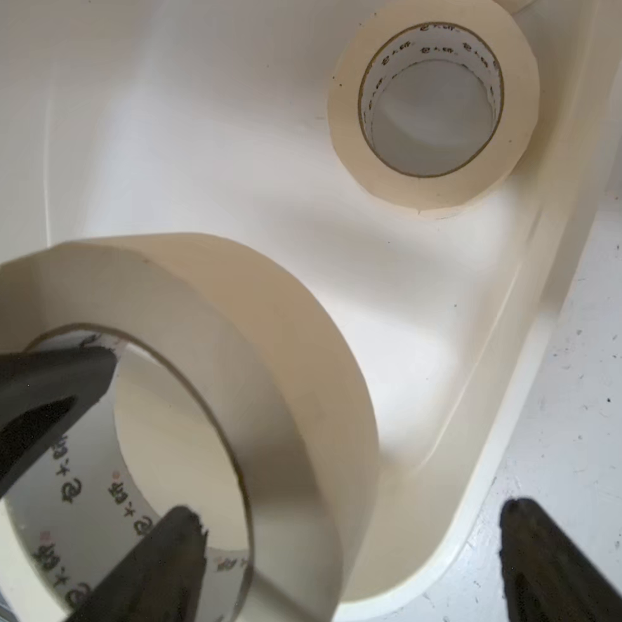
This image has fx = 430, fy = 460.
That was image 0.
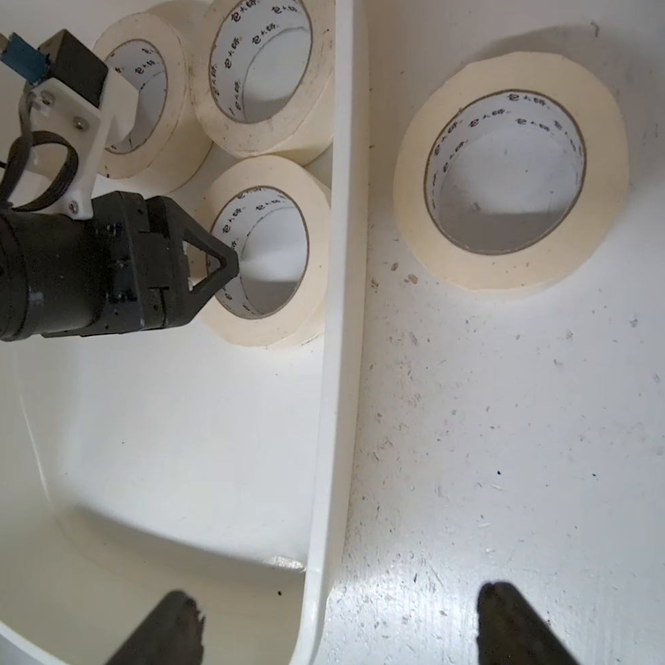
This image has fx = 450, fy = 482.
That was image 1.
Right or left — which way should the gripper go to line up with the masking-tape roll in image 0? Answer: right
